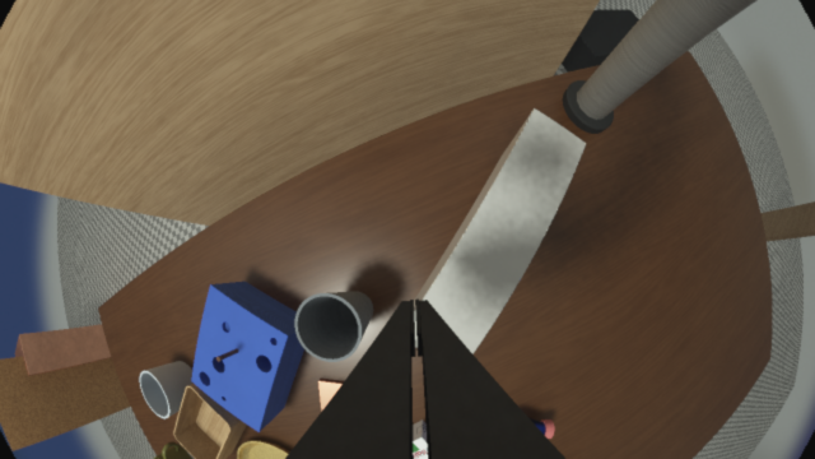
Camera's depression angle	83°
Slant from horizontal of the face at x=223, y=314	0°
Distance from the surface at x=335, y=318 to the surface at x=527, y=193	26.4 cm
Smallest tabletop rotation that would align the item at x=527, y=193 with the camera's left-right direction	58°
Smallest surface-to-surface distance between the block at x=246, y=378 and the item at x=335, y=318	3.2 cm
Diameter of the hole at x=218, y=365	2.4 cm
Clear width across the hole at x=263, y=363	2.3 cm
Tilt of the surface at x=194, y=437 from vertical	0°
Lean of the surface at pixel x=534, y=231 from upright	90°
